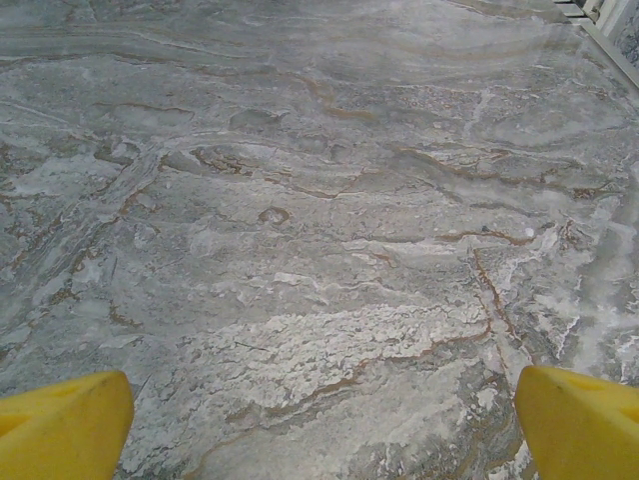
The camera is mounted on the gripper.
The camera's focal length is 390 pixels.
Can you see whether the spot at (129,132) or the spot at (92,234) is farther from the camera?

the spot at (129,132)

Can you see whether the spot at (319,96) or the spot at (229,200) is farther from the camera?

the spot at (319,96)

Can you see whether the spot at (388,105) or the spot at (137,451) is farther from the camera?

the spot at (388,105)

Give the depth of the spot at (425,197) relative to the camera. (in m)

0.210 metres

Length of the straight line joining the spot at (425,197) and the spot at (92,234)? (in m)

0.171 metres

